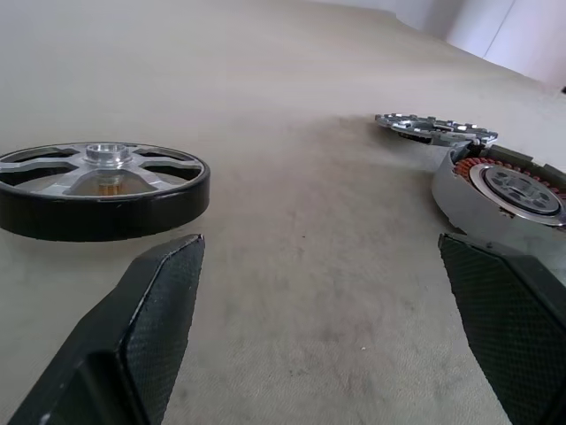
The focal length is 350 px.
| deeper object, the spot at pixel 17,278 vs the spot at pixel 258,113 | the spot at pixel 258,113 |
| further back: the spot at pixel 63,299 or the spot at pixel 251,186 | the spot at pixel 251,186 |
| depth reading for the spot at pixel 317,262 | 6.4 inches |
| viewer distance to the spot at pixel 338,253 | 6.7 inches |
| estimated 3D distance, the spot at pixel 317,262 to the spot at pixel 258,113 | 6.1 inches |
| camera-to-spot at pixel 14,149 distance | 7.2 inches |
